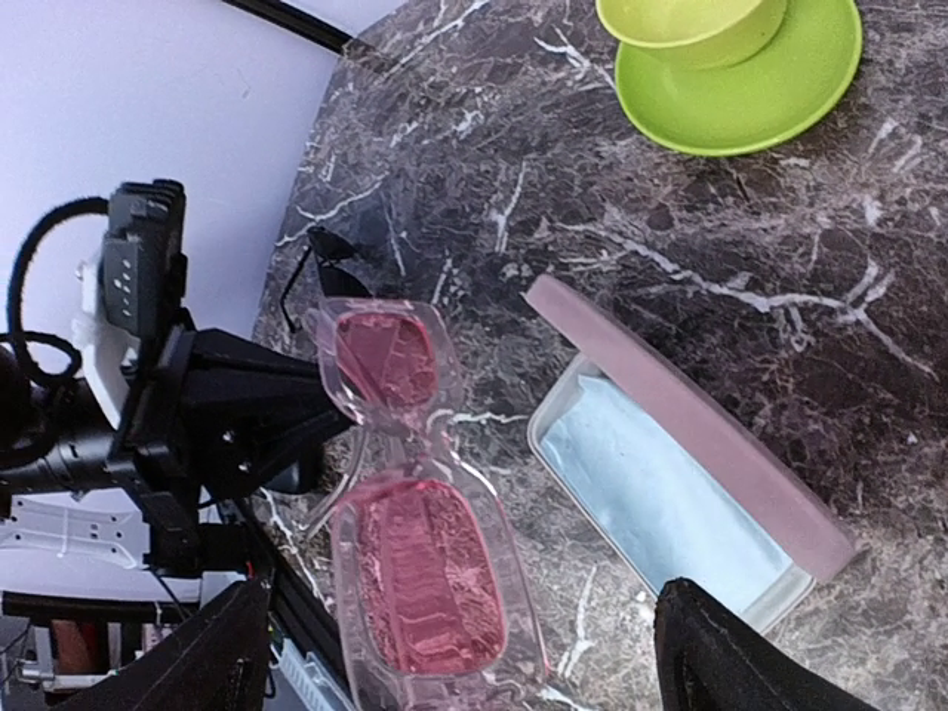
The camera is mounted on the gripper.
Query: left or right to line up w/ the lid at (762, 485)?
Result: Right.
Query: Which is the closer one to the gripper tips, the pale blue cloth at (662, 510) or the green plate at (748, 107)?
Result: Closest is the pale blue cloth.
Query: In the gripper's frame of reference, is the lid at (762, 485) up or down from the jaws' axis, and how much? [millimetres]
Result: 1 mm up relative to the gripper axis.
Query: how far forward must the claw go to be level with the lid at (762, 485)
[millimetres]
Result: Close to 34 mm.
